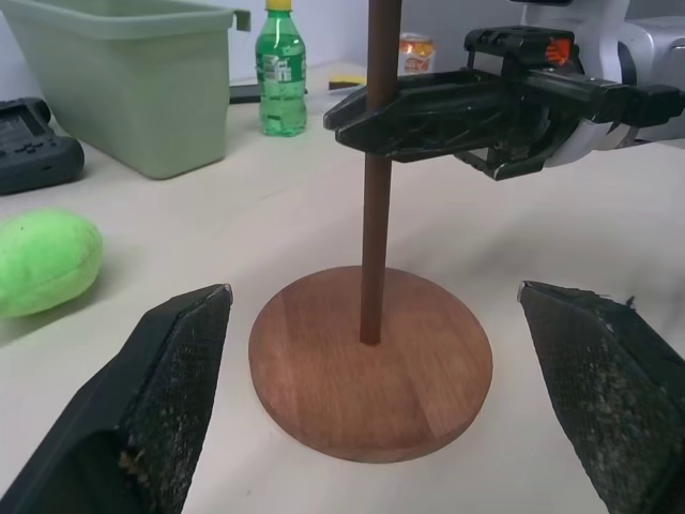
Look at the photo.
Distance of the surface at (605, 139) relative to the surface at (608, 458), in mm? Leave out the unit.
174
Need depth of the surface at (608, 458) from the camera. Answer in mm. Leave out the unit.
70
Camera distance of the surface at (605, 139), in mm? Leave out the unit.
196
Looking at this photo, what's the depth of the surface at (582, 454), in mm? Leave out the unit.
77
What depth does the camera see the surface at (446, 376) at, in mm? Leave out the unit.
232
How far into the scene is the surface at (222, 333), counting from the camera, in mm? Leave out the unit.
95
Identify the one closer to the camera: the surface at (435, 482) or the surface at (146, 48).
surface at (435, 482)
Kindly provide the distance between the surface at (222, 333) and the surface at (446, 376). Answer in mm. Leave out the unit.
168
